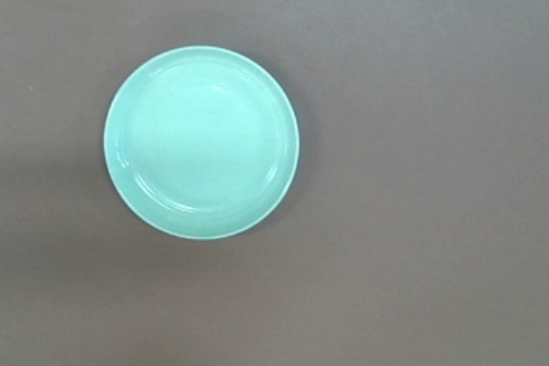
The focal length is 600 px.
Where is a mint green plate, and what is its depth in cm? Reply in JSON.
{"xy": [200, 137], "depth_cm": 62.9}
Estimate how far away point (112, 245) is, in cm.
65.8
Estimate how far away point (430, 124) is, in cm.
61.5
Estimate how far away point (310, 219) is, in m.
0.640
